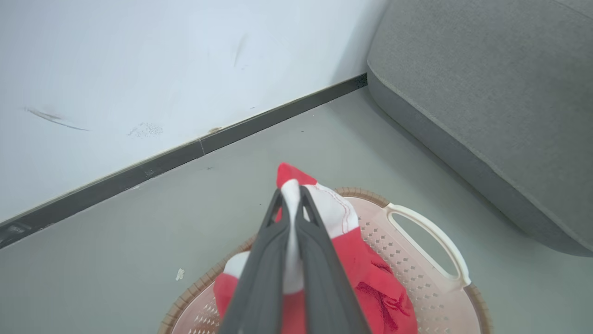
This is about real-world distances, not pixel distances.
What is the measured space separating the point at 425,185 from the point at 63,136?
1.998 feet

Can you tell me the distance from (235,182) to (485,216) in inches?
19.77

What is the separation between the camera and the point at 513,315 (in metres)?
0.35

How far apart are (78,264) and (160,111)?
0.24 m

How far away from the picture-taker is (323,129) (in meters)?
0.52

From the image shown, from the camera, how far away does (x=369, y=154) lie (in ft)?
1.62

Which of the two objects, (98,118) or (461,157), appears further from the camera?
(461,157)

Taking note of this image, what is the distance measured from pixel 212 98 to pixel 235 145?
0.342ft

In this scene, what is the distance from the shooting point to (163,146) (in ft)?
1.30

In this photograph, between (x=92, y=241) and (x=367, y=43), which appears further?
(x=367, y=43)

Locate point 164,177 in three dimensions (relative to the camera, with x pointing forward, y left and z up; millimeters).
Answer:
(388, 227, -30)

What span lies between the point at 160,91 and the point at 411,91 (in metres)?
0.43

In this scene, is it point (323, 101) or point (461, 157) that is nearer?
point (461, 157)

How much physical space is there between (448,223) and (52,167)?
0.65 metres

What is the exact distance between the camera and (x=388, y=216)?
0.26 metres

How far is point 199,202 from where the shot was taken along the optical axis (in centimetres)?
37.5

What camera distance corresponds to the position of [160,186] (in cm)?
37.9

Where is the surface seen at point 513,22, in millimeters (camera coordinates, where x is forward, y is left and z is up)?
(284, -289, 184)

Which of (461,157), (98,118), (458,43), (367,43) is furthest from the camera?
(367,43)

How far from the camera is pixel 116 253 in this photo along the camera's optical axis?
0.31 metres

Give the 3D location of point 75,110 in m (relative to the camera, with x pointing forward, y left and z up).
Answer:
(0.265, 0.270, 0.061)

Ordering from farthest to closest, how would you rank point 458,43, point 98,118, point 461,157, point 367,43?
1. point 367,43
2. point 461,157
3. point 458,43
4. point 98,118

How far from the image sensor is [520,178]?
0.34 m
